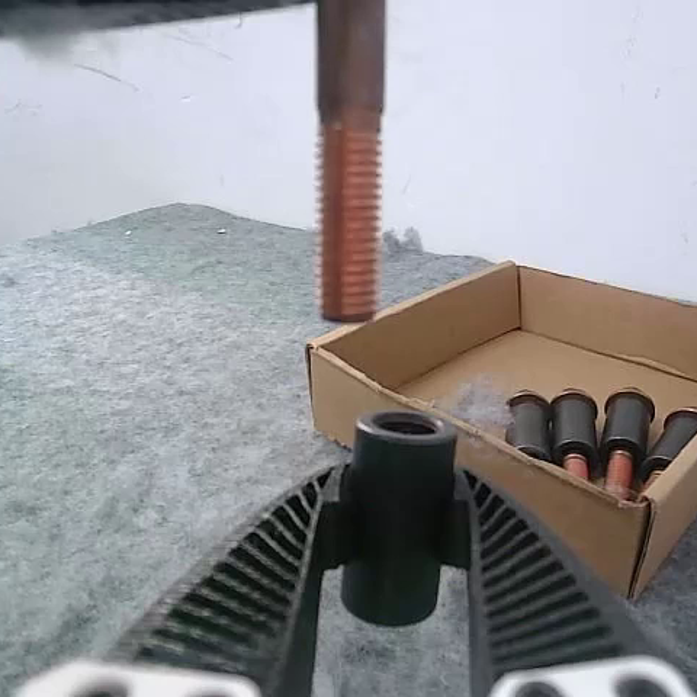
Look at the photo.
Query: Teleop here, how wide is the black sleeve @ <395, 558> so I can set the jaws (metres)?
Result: 0.020 m
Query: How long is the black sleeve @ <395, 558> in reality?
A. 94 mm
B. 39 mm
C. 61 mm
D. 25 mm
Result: B. 39 mm
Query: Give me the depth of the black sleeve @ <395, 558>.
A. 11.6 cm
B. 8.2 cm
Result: A. 11.6 cm
